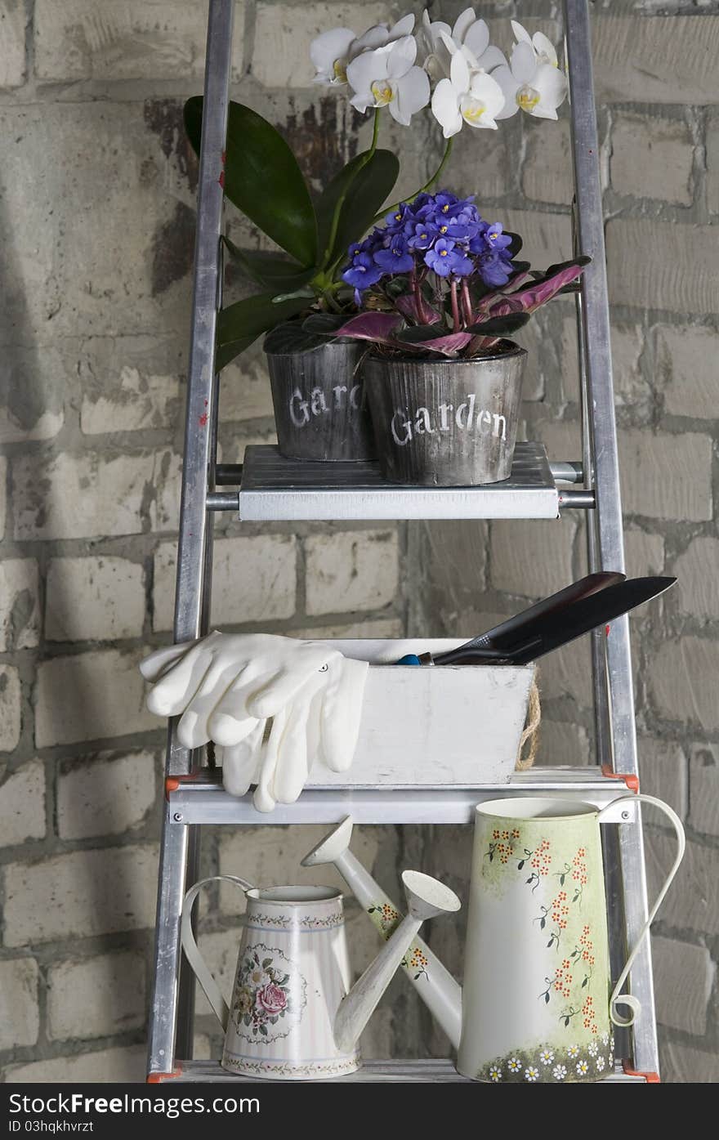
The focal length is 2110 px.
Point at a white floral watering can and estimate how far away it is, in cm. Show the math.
Position in the image: (522, 941)
Endpoints: (498, 802), (549, 1079)
Apparent span = sqrt((549 - 498)^2 + (1079 - 802)^2) = 282 px
Actual span ≈ 24.2 cm
Distance = focal length * actual span / apparent span = 2110 * 24.2 / 282 = 181.1 cm
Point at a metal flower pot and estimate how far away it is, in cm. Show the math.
Position in the image: (445, 416)
Endpoints: (372, 421), (519, 412)
Apparent span = sqrt((519 - 372)^2 + (421 - 412)^2) = 147 px
Actual span ≈ 12.9 cm
Distance = focal length * actual span / apparent span = 2110 * 12.9 / 147 = 185.2 cm
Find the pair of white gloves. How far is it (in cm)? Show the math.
Position in the image: (254, 699)
Endpoints: (143, 674), (357, 733)
Apparent span = sqrt((357 - 143)^2 + (733 - 674)^2) = 222 px
Actual span ≈ 19.2 cm
Distance = focal length * actual span / apparent span = 2110 * 19.2 / 222 = 182.5 cm
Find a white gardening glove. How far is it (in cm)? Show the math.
Position in the image: (229, 683)
Endpoints: (147, 704), (341, 655)
Apparent span = sqrt((341 - 147)^2 + (704 - 655)^2) = 200 px
Actual span ≈ 17.3 cm
Distance = focal length * actual span / apparent span = 2110 * 17.3 / 200 = 182.5 cm
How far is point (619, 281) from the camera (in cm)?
231.0
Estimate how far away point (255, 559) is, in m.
2.503
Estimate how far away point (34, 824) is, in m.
2.350
